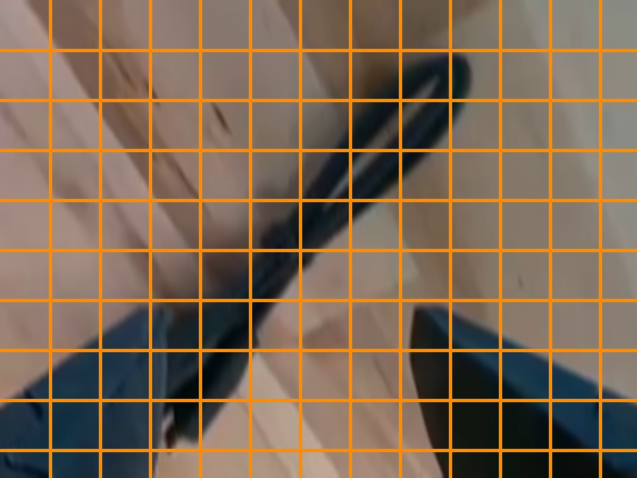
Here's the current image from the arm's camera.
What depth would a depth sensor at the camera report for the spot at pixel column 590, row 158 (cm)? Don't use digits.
sixteen centimetres
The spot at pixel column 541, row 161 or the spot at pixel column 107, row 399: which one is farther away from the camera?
the spot at pixel column 541, row 161
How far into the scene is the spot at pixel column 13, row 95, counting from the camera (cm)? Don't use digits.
thirteen centimetres
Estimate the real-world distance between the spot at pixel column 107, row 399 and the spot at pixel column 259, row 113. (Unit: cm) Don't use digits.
nine centimetres
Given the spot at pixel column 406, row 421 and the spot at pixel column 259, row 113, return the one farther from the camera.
the spot at pixel column 406, row 421
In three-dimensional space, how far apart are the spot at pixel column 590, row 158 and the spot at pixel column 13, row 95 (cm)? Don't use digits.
thirteen centimetres
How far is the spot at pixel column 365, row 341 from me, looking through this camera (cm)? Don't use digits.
seventeen centimetres
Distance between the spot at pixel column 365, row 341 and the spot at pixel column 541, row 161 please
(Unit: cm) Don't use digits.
six centimetres
